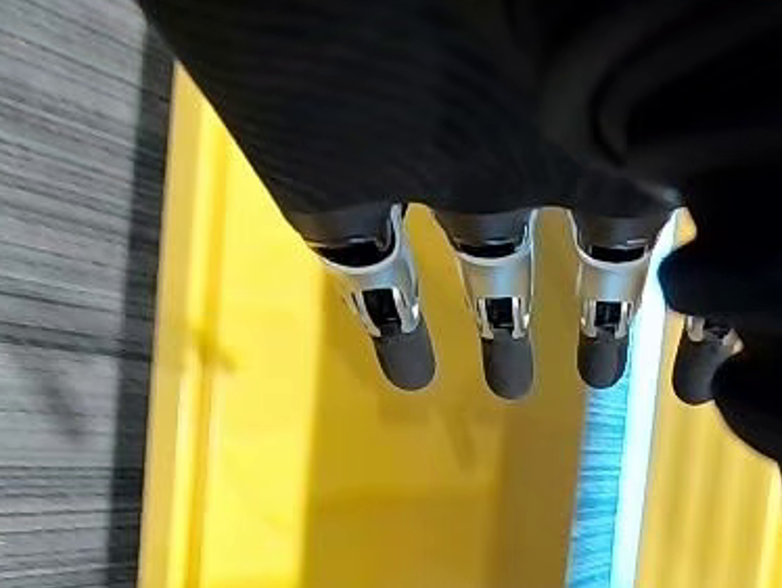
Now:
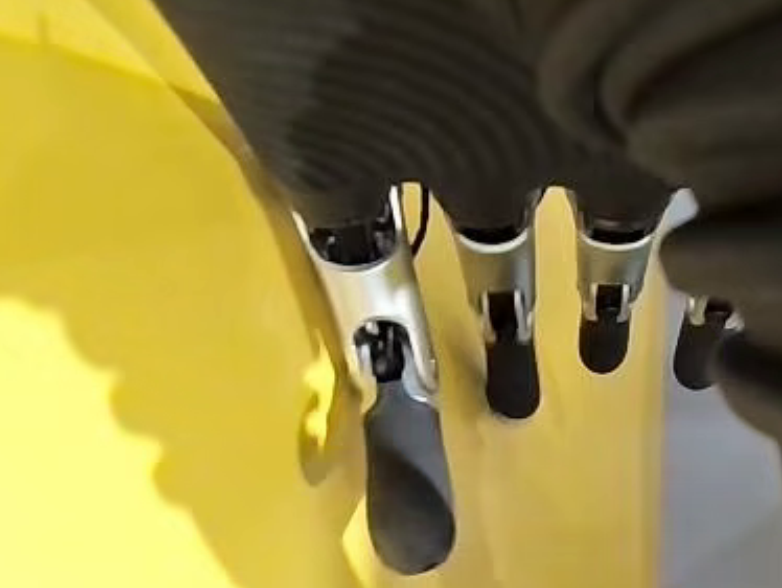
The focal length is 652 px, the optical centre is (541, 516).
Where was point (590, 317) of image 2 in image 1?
on the gripper
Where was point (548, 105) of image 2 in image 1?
on the gripper
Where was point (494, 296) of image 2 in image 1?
on the gripper
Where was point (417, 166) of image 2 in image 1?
on the gripper
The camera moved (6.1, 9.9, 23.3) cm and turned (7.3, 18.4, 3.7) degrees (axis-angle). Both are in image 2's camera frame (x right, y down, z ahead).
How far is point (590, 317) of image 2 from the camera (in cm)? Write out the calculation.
Same point in image 1: it moves with the camera, so can't triangulate
Estimated depth ≈ 16.0 cm
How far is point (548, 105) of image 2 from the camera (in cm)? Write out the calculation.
Same point in image 1: it moves with the camera, so can't triangulate
Estimated depth ≈ 6.2 cm
